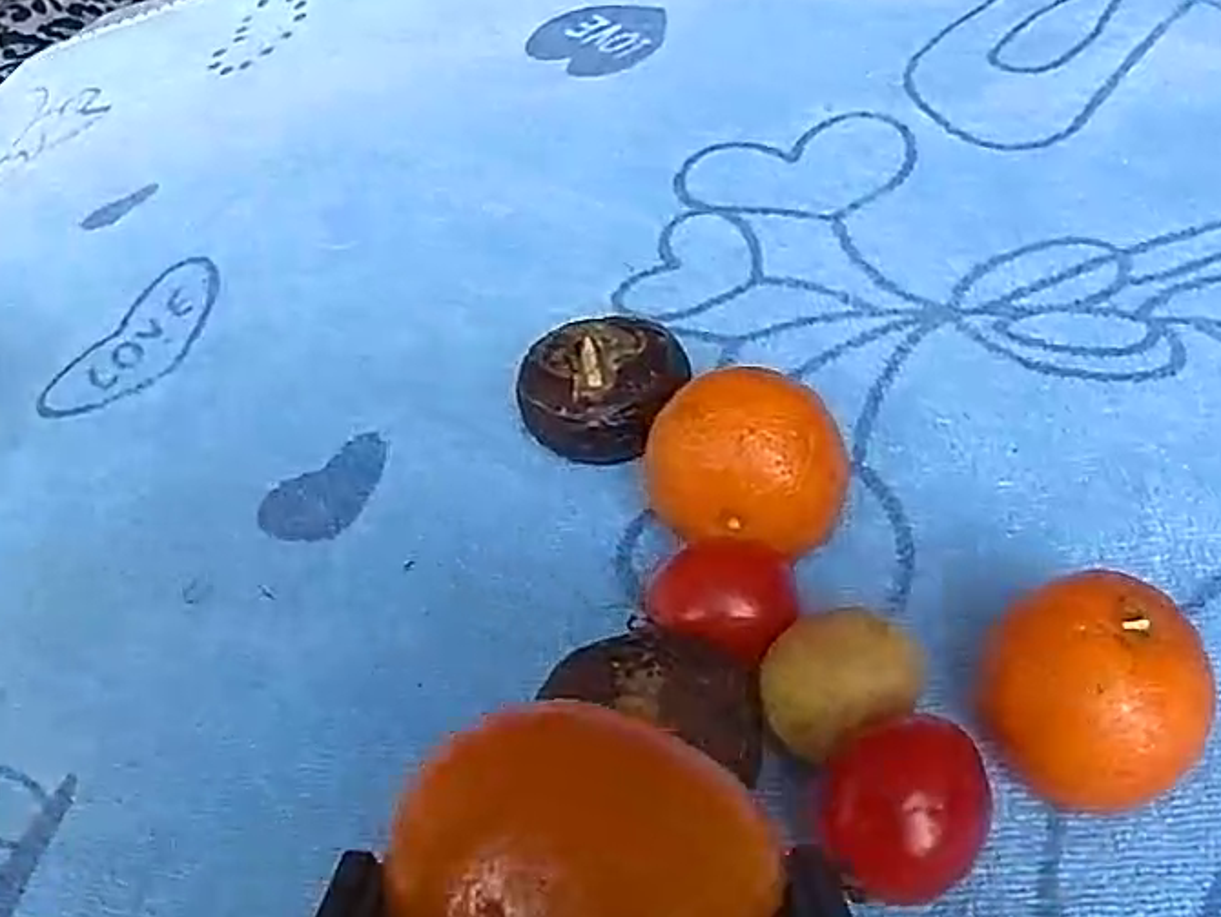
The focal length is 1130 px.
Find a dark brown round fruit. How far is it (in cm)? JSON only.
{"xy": [678, 684], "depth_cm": 18.0}
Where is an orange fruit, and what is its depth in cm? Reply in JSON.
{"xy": [587, 883], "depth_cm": 9.9}
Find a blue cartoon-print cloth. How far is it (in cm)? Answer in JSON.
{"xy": [121, 611], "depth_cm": 25.7}
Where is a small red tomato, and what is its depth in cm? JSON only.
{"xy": [901, 808], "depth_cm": 15.6}
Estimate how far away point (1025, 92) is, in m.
0.329
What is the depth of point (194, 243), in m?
0.385
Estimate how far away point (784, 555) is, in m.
0.213
